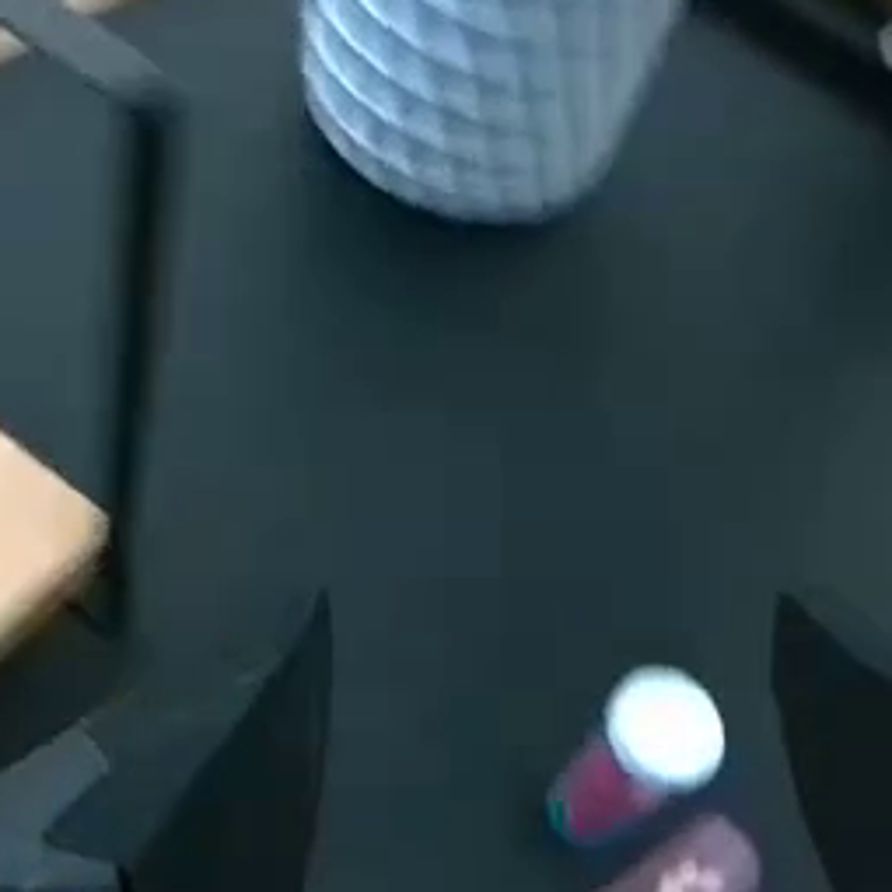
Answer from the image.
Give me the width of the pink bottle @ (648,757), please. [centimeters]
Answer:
Approximately 2.5 cm
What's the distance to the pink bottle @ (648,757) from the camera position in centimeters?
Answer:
Approximately 25.8 cm
